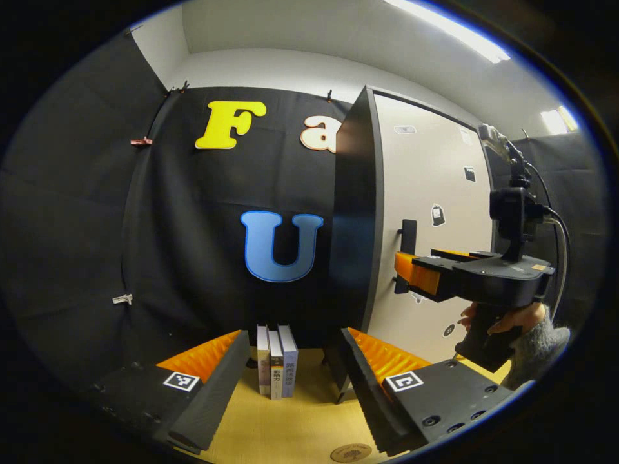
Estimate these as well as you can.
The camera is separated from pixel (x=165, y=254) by 25.7 inches.
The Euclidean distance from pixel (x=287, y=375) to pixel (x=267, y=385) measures 3.4 inches.
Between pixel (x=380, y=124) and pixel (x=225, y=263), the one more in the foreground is pixel (x=380, y=124).
